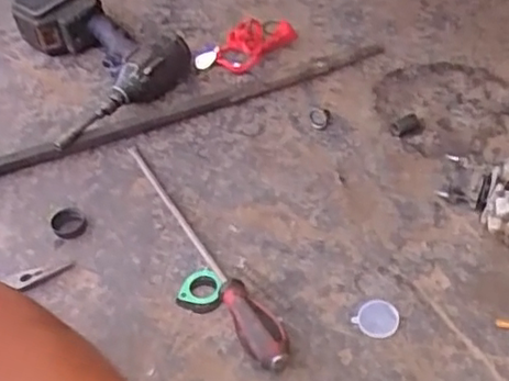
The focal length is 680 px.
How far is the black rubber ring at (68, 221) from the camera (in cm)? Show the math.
Edges: (50, 223), (87, 223)
Physical size ≈ 4.7 cm
Size in pixels = 87 − 50 = 37 px
Depth = focal length × physical size ÷ size in pixels = 680 × 4.7 ÷ 37 = 86.4 cm
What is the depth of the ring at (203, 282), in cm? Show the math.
Edges: (176, 294), (220, 294)
Physical size ≈ 5.0 cm
Size in pixels = 220 − 176 = 44 px
Depth = focal length × physical size ÷ size in pixels = 680 × 5.0 ÷ 44 = 77.3 cm
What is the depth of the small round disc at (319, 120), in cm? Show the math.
Edges: (319, 107), (319, 130)
Physical size ≈ 3.2 cm
Size in pixels = 130 − 107 = 23 px
Depth = focal length × physical size ÷ size in pixels = 680 × 3.2 ÷ 23 = 94.6 cm
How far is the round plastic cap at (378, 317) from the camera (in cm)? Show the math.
Edges: (350, 319), (400, 319)
Physical size ≈ 5.6 cm
Size in pixels = 400 − 350 = 50 px
Depth = focal length × physical size ÷ size in pixels = 680 × 5.6 ÷ 50 = 76.2 cm
